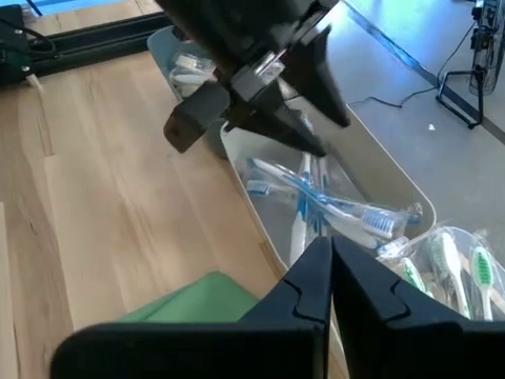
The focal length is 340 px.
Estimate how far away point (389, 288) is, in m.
0.069
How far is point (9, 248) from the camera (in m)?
0.336
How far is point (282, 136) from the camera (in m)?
0.269
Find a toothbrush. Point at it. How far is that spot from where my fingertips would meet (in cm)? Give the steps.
Where the fingertips would meet: pixel (335, 247), depth ≈ 10.9 cm
Toothbrush: pixel (483, 274), depth ≈ 25.2 cm
Forward = object depth - fingertip depth = 25.2 - 10.9 = 14.3 cm
Right of the fingertips ≈ 12.5 cm
Down from the fingertips ≈ 4.5 cm
Total distance = sqrt(forward^2 + right^2 + down^2) = sqrt(14.3^2 + 12.5^2 + 4.5^2) = 19.5 cm
